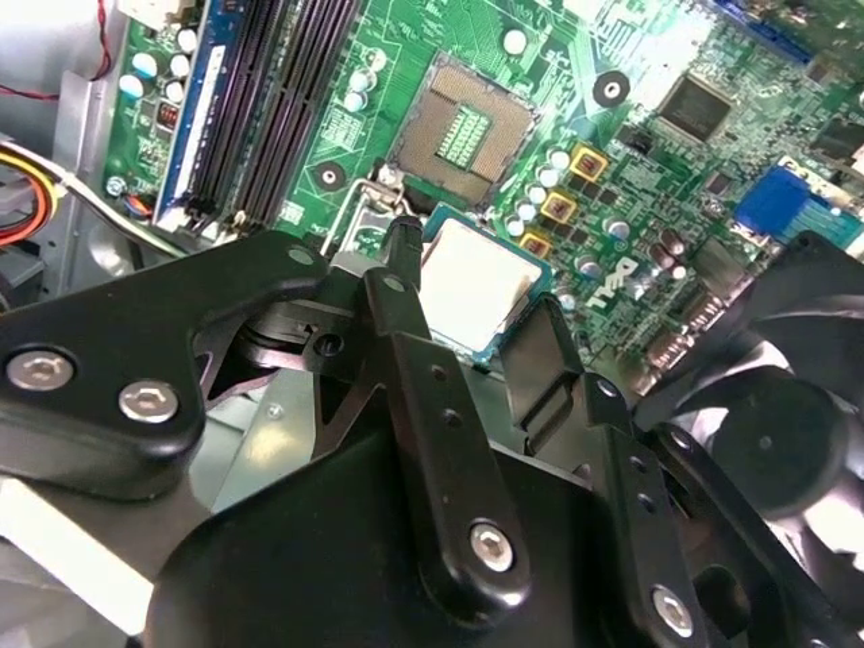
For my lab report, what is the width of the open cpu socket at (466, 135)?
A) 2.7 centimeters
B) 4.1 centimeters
B
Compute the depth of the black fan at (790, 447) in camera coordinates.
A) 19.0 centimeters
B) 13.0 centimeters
B
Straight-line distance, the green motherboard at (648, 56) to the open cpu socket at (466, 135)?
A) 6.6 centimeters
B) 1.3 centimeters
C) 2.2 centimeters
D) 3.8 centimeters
A
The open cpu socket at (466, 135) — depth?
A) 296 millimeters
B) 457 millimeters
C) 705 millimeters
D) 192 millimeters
D
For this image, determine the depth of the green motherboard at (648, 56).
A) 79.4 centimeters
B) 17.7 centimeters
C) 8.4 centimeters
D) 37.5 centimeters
B
